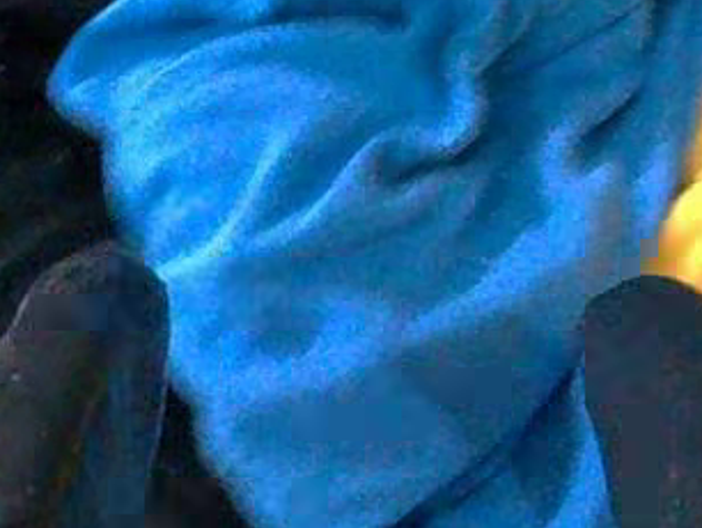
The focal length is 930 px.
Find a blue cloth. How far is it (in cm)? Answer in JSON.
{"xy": [386, 86], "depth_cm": 18.8}
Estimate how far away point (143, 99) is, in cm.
19.6
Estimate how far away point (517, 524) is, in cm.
17.5
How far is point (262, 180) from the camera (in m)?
0.171
